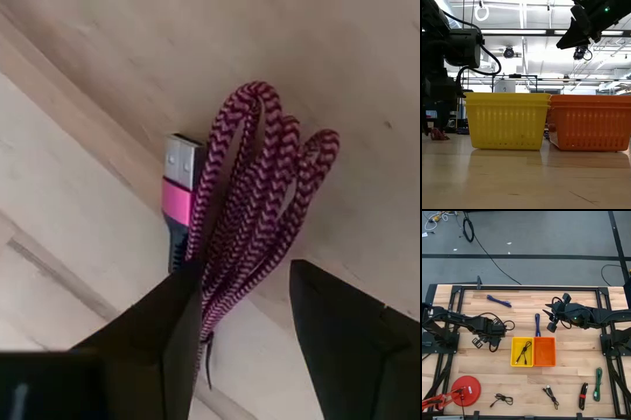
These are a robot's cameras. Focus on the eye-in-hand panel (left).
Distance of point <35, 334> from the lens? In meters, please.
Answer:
0.158 meters
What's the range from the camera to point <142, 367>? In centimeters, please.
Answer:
5.3 centimeters
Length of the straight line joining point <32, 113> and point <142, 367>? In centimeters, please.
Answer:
8.7 centimeters
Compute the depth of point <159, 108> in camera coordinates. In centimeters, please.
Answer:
10.1 centimeters
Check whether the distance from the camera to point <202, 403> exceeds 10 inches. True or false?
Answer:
false
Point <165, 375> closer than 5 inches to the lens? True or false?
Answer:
true
